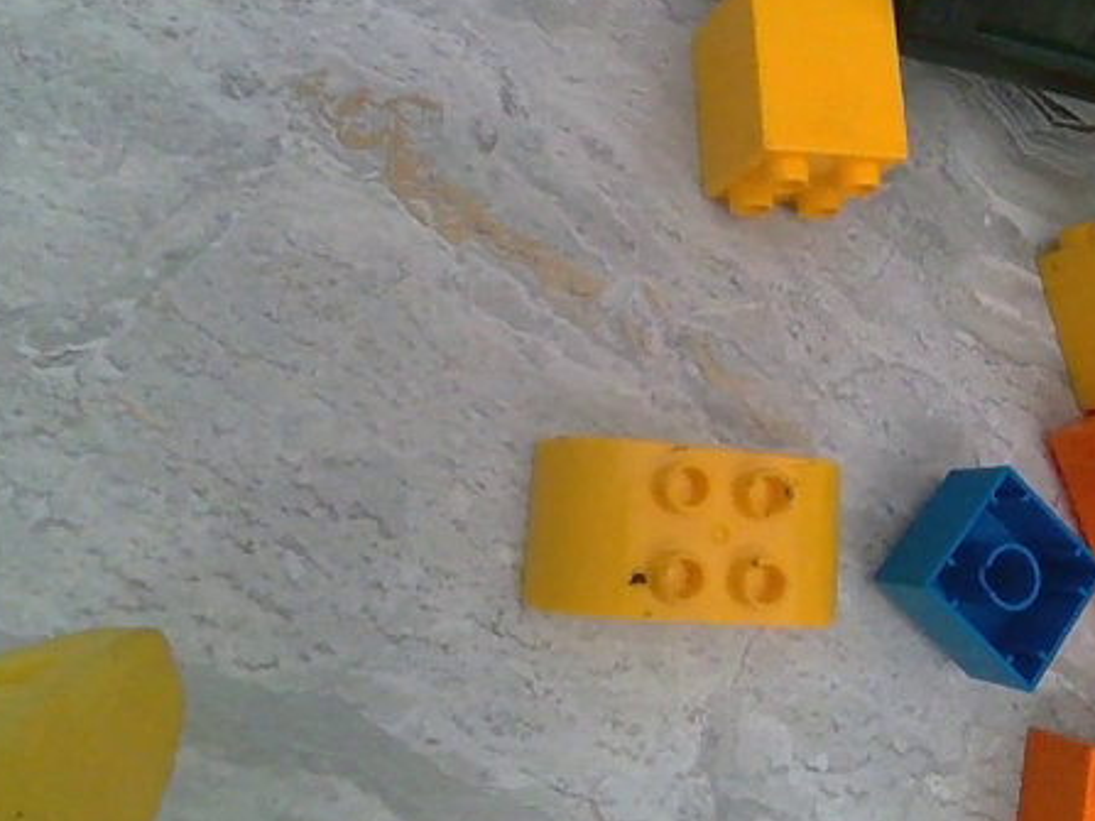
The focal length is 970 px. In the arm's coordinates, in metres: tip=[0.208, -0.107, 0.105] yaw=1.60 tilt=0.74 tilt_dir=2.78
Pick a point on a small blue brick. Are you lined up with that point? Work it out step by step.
Small blue brick: pixel (990, 574)
Spot straight below the gripper: (493, 619)
Gap right in the picture ≈ 0.100 m
Gap up in the picture ≈ 0.008 m
Picture right, in the arm's axes = (cos(yaw), sin(yaw)) = (cos(1.60), sin(1.60)) = (-0.029, 1.000)
Picture up, in the arm's axes = (-sin(yaw), cos(yaw)) = (-1.000, -0.029)
Move = gap right * picture right + gap up * picture up = 0.100 * (-0.029, 1.000) + 0.008 * (-1.000, -0.029) = (-0.011, 0.100) m
New position = tip + move = (0.208, -0.107) + (-0.011, 0.100) = (0.197, -0.007) m
Distance to move = sqrt((-0.011)^2 + 0.100^2) = 0.101 m
Lined up (within 0.02 m)? 0.101 >= 0.02, so no
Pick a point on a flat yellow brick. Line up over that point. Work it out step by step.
Flat yellow brick: pixel (682, 530)
Spot straight below the gripper: (493, 619)
Gap right in the picture ≈ 0.030 m
Gap up in the picture ≈ 0.016 m
Picture right, in the arm's axes = (cos(yaw), sin(yaw)) = (cos(1.60), sin(1.60)) = (-0.029, 1.000)
Picture up, in the arm's axes = (-sin(yaw), cos(yaw)) = (-1.000, -0.029)
Move = gap right * picture right + gap up * picture up = 0.030 * (-0.029, 1.000) + 0.016 * (-1.000, -0.029) = (-0.017, 0.030) m
New position = tip + move = (0.208, -0.107) + (-0.017, 0.030) = (0.191, -0.077) m
Distance to move = sqrt((-0.017)^2 + 0.030^2) = 0.034 m
Lined up already (within 0.02 m)? 0.034 >= 0.02, so no
